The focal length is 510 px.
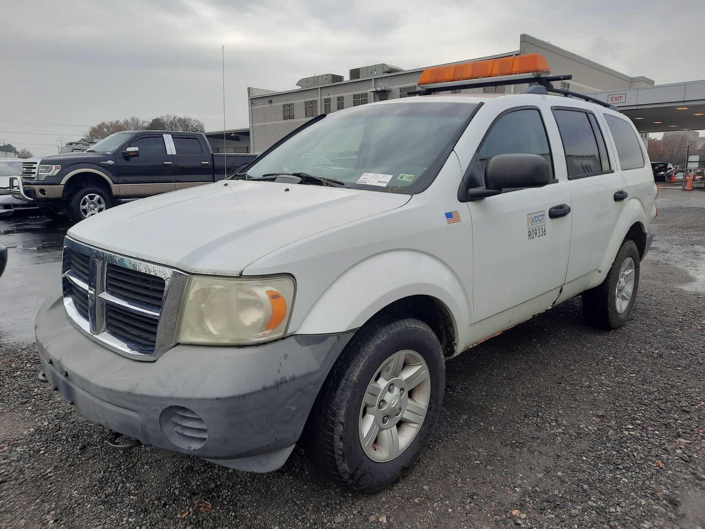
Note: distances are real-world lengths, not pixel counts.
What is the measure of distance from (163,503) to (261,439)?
29.7 inches

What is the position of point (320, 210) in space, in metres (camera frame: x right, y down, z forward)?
(-0.14, -0.24, 2.25)

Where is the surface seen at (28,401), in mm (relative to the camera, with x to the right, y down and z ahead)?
(-1948, 825, 3094)

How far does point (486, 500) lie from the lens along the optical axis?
2.27 meters

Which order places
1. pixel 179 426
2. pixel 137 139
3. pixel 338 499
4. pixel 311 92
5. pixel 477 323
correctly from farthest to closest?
pixel 311 92, pixel 137 139, pixel 477 323, pixel 338 499, pixel 179 426

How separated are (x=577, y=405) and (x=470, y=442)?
2.76 ft

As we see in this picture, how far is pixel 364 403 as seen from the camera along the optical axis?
214cm

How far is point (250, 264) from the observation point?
6.00ft

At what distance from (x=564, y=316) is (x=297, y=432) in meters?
3.62

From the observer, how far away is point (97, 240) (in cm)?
226

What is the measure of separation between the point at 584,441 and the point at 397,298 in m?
1.41

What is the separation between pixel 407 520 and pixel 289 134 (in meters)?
2.80

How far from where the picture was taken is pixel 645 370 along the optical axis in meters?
3.60

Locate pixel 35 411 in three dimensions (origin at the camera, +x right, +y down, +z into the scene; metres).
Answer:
(-1.83, 0.85, 2.98)

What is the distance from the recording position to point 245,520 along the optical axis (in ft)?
7.02

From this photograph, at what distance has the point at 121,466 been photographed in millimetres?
2471

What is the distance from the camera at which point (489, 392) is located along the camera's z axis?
328cm

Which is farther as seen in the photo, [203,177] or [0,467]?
[203,177]

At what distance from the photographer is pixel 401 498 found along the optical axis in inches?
90.3

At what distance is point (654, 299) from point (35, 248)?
8.88 metres

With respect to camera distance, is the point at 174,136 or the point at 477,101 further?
the point at 174,136

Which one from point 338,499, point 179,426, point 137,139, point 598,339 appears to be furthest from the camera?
point 137,139
